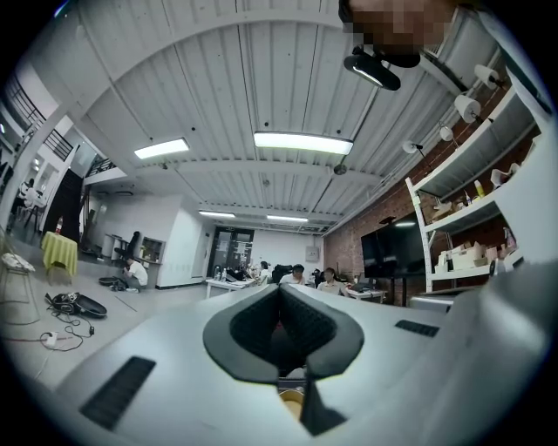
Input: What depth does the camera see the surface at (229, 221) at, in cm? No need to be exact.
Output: 500 cm.
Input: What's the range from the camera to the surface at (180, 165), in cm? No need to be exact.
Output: 229 cm.
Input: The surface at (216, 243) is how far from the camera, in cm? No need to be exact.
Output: 486 cm.
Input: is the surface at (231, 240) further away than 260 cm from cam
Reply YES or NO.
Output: YES.
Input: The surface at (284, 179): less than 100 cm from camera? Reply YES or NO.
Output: NO.
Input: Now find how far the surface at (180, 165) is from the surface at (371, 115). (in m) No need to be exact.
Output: 3.48 m.
